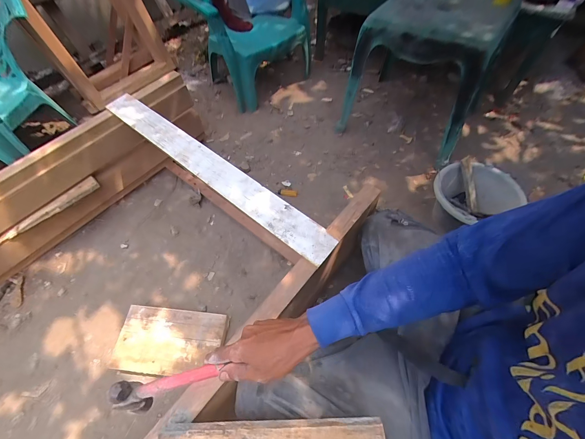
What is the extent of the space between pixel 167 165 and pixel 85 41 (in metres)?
0.812

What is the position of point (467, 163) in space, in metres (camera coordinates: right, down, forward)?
(0.540, -0.172, 0.826)

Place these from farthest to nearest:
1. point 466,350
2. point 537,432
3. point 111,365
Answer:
point 111,365, point 466,350, point 537,432

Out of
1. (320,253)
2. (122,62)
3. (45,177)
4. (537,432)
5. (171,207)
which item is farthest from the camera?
(122,62)

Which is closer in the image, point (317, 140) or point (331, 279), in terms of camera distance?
point (331, 279)

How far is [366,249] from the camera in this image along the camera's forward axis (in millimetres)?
697

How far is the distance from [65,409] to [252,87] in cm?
126.2

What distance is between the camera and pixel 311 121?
1230mm

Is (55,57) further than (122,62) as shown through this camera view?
No

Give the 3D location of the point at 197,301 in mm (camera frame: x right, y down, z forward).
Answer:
(-292, 250, 821)

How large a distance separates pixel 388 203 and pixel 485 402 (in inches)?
28.97

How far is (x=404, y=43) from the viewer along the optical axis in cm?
77.0

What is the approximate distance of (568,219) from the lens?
24.9 centimetres

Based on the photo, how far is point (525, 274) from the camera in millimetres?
287

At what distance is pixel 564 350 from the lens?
241mm

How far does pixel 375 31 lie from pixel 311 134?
45.4 centimetres

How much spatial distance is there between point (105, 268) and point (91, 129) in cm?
44.4

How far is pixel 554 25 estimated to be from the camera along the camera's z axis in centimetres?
98.1

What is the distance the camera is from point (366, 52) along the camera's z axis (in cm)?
93.5

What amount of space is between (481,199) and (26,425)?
1.432 metres

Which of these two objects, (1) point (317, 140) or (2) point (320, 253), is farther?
(1) point (317, 140)

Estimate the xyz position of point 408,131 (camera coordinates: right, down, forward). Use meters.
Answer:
(0.495, -0.375, 1.143)

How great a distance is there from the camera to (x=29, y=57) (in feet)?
4.141
